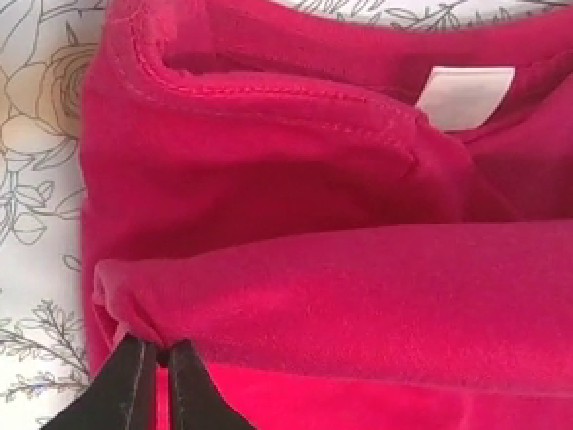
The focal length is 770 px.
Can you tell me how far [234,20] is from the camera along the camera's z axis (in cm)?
19.6

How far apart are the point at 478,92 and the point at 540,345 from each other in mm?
85

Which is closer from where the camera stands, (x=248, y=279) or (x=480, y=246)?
(x=248, y=279)

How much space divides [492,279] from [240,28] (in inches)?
3.42

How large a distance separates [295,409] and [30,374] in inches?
3.19

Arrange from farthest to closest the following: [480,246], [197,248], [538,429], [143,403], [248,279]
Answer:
[538,429], [197,248], [480,246], [248,279], [143,403]

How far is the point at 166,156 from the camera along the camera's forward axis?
0.19 m

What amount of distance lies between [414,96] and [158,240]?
82 mm

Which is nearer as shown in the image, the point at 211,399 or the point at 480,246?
the point at 211,399

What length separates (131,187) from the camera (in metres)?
0.19

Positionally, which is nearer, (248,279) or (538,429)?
(248,279)

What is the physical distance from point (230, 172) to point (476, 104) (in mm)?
75

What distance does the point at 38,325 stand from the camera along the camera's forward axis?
217 millimetres

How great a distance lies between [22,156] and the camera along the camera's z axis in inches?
7.60

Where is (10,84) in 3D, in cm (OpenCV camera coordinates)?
(-6.8, -3.3, 18.4)

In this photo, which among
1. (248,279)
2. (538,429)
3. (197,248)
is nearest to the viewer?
(248,279)

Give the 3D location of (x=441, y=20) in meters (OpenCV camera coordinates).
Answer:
(0.042, -0.053, 0.223)

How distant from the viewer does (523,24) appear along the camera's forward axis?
22.9 centimetres

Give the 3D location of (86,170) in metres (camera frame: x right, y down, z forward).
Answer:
(-0.051, -0.012, 0.193)

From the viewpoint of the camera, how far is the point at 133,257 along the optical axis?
7.95 inches

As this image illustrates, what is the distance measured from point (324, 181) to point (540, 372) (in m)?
0.07

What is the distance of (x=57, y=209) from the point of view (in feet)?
0.67

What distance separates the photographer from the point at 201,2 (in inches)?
7.45
